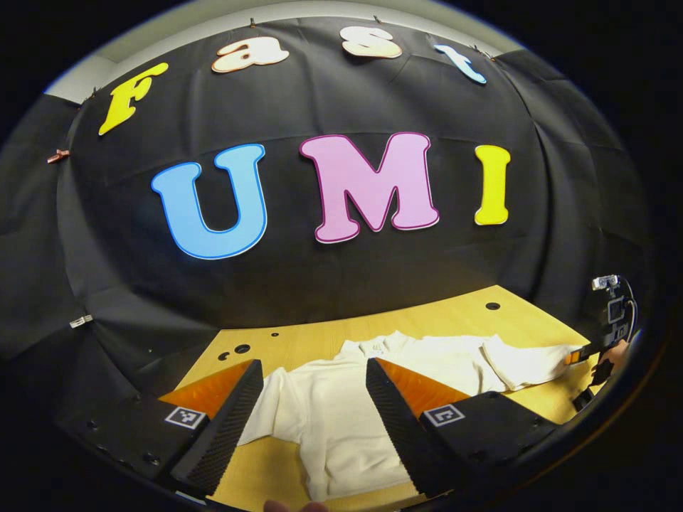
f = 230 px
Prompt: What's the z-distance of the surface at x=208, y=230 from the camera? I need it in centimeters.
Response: 52.6 centimeters

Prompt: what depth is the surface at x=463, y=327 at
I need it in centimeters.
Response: 57.7 centimeters

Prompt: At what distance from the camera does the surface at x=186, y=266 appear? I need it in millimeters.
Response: 565 millimeters

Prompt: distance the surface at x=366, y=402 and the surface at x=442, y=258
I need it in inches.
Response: 20.6 inches

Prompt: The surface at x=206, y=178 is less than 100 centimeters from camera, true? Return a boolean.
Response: True

